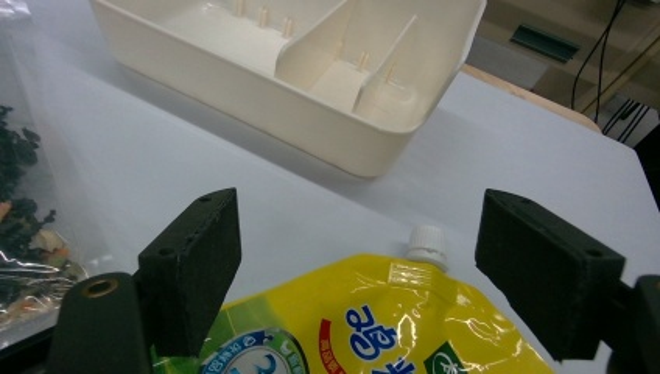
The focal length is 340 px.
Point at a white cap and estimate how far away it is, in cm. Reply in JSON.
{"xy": [427, 251], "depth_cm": 17.1}
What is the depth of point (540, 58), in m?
1.187
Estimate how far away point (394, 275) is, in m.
0.165
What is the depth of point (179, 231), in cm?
7.3
